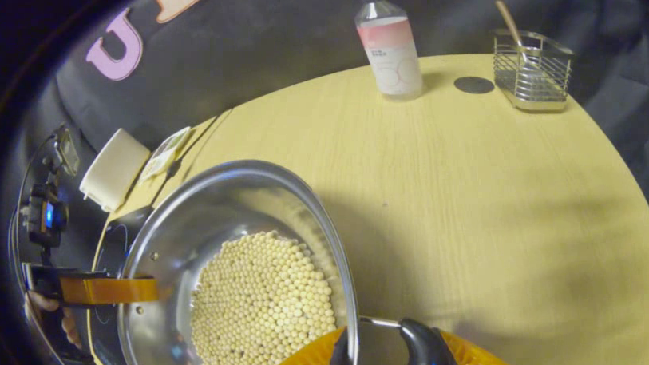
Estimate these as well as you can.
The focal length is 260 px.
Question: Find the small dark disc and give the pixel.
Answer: (473, 85)

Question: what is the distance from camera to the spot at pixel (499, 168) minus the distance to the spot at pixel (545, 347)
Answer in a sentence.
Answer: The range offset of the spot at pixel (499, 168) beyond the spot at pixel (545, 347) is 11.2 cm.

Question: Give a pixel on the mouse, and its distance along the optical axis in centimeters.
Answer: There isn't a mouse in this view.

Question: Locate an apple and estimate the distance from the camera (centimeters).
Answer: I can't tell, because I don't see any apple.

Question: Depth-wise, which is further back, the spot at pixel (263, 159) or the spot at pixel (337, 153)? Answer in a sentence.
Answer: Measured from the camera, the farther of the spot at pixel (263, 159) and the spot at pixel (337, 153) is the spot at pixel (263, 159).

